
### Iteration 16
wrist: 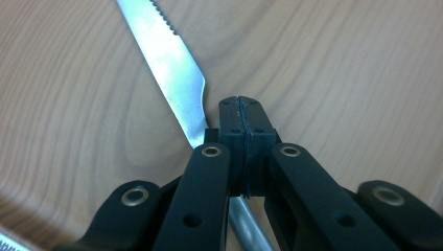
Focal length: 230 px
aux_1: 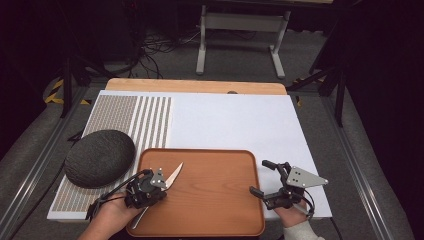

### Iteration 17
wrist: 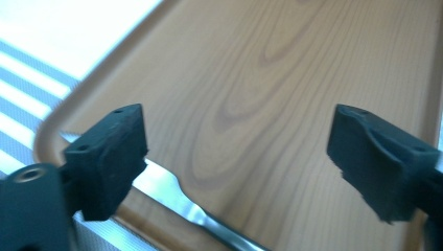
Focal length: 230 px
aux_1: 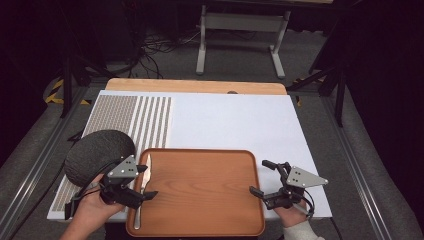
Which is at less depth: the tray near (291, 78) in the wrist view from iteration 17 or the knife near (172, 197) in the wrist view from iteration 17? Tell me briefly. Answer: The nearer one is the knife.
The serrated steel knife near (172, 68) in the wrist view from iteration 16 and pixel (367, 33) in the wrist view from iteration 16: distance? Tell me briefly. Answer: It comes to 10.0cm.
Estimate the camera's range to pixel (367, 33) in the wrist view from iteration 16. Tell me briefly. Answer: Looks like 11.5cm.
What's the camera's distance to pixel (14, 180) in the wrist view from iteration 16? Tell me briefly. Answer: 11.0cm, roughly.
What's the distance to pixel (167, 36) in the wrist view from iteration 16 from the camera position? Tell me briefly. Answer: 11.5cm from the camera.
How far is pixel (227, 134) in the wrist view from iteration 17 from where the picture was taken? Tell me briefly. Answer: 17.9cm or so.
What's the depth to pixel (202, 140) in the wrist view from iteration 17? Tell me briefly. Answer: 17.6cm from the camera.
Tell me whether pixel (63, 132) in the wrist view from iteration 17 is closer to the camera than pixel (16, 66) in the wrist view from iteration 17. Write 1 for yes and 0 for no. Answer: 1
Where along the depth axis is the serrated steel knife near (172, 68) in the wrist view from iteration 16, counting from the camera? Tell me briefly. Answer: Its depth is about 11.4cm.
